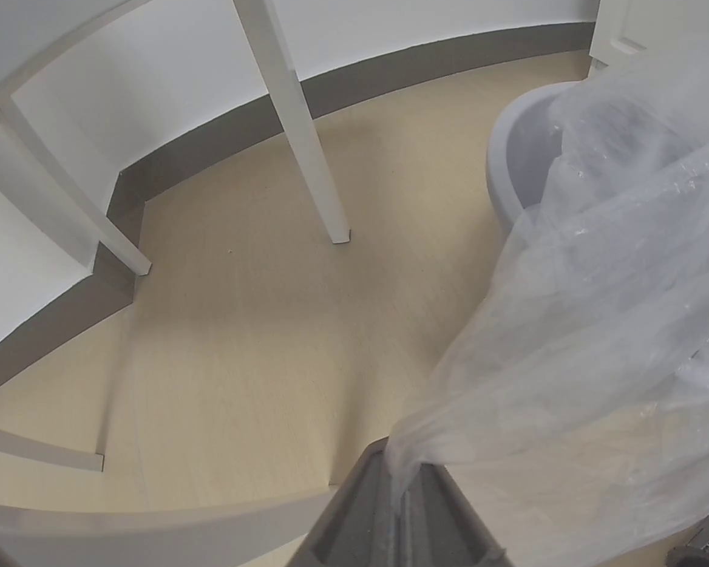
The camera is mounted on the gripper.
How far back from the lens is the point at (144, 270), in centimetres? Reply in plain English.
The point at (144, 270) appears at a camera distance of 50.5 centimetres.

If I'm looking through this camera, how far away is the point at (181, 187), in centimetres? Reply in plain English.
Measured from the camera, the point at (181, 187) is 62.9 centimetres away.

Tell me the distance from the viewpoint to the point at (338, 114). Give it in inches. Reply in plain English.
Along the camera's viewing axis, the point at (338, 114) is 25.6 inches out.

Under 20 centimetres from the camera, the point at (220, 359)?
no

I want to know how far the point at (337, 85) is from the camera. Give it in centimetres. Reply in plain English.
The point at (337, 85) appears at a camera distance of 62.3 centimetres.

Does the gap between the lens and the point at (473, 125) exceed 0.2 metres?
yes

